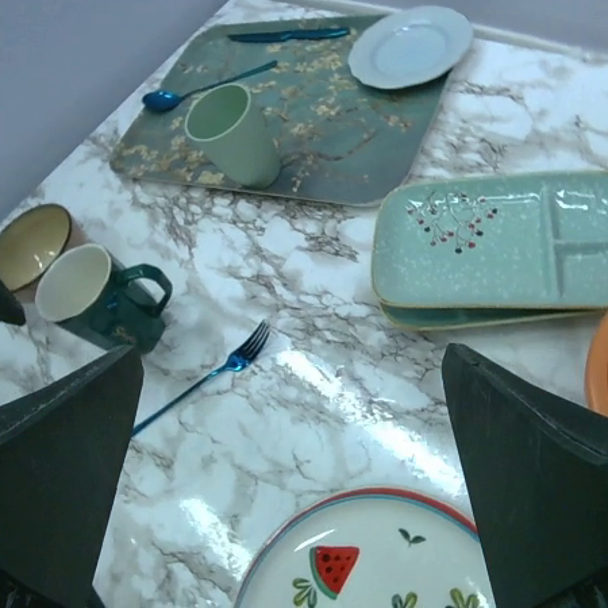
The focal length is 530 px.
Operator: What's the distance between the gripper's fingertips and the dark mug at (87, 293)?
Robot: 16.1 in
